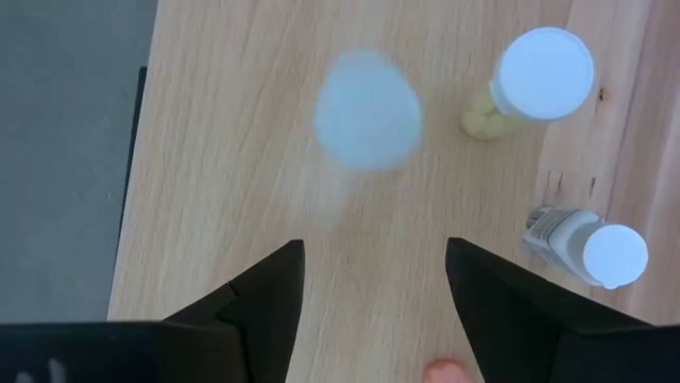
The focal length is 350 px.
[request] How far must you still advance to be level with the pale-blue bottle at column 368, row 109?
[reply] 6.8 centimeters
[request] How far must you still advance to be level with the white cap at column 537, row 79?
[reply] 0.6 centimeters
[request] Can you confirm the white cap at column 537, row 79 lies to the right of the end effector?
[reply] Yes
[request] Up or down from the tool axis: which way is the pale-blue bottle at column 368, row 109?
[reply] Up
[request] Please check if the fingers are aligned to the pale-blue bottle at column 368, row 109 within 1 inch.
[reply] No
